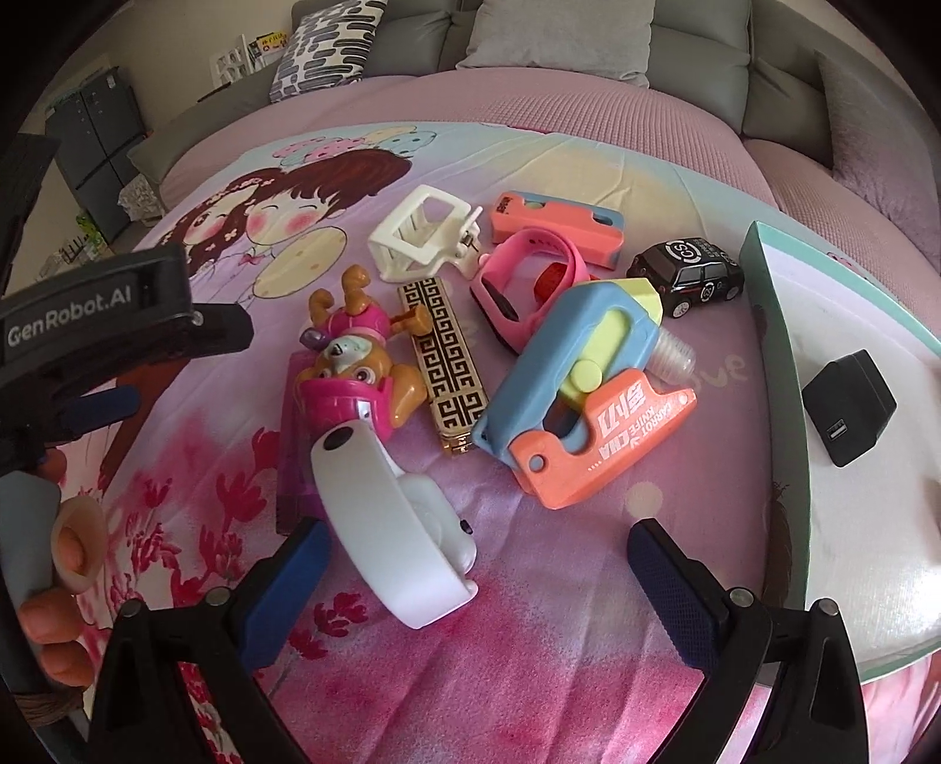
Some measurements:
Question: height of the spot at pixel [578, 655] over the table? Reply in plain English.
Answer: Its height is 0.0 in.

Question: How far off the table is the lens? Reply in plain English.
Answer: The camera is at 4.6 in.

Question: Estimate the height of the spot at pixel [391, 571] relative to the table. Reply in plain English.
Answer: Its height is 1.3 in.

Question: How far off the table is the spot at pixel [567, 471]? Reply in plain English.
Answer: Its height is 0.6 in.

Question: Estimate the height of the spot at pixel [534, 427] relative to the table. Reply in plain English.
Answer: It's 0.9 in up.

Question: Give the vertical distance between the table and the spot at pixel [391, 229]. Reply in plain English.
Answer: It's 1.1 in up.

